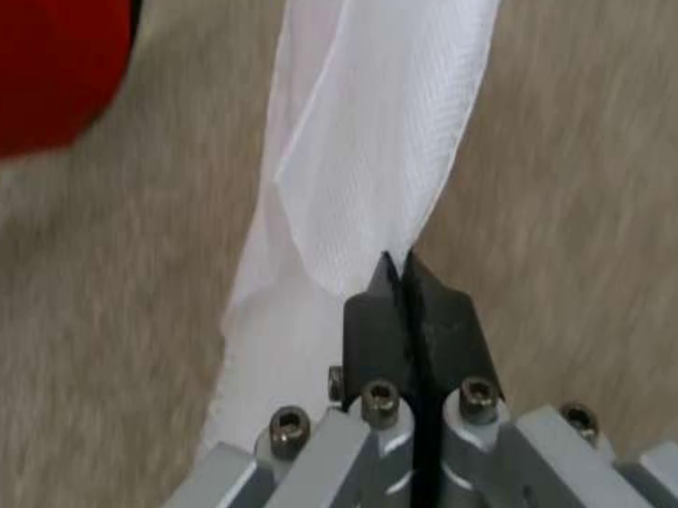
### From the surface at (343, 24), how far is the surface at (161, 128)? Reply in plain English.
That's roughly 7.2 inches.

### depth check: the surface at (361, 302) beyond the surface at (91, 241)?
no

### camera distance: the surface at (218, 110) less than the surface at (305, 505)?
no

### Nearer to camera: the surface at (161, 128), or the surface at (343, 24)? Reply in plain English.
The surface at (343, 24) is in front.

